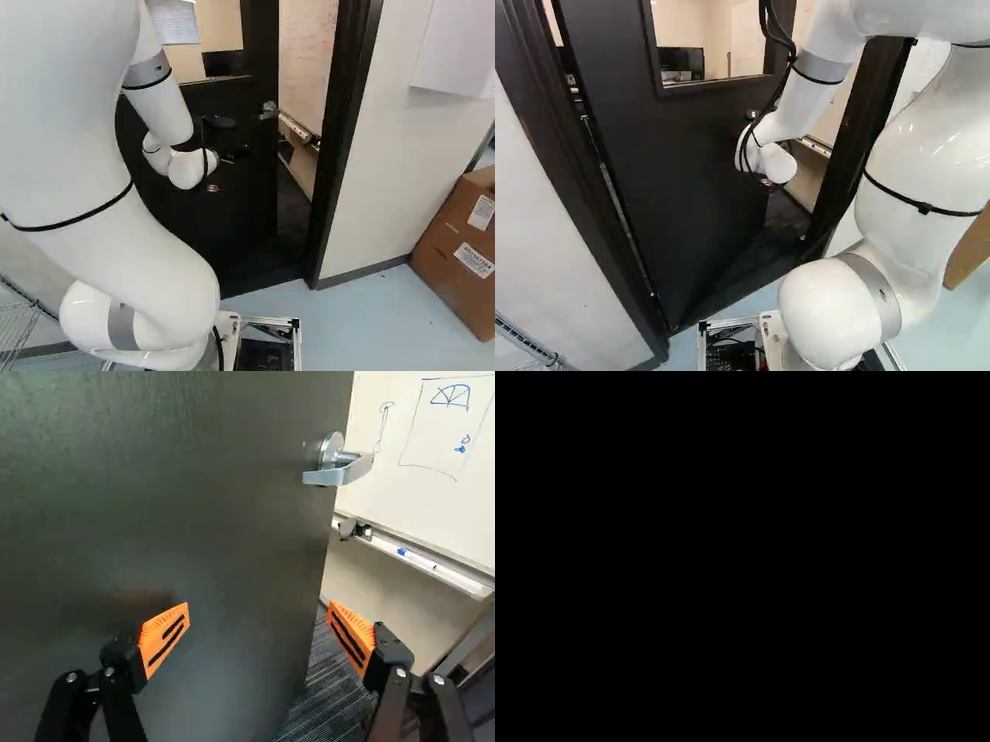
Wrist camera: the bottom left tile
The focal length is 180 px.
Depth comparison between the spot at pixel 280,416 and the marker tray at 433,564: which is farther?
the marker tray at 433,564

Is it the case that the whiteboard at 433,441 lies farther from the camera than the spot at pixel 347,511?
no

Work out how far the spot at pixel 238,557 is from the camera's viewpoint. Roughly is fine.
roughly 246 mm

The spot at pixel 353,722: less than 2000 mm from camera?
yes

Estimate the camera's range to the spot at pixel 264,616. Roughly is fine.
roughly 362 mm

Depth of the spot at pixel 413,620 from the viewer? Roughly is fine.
roughly 828 mm

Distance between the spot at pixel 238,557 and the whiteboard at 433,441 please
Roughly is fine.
roughly 677 mm

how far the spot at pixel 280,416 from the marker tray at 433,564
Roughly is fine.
roughly 663 mm

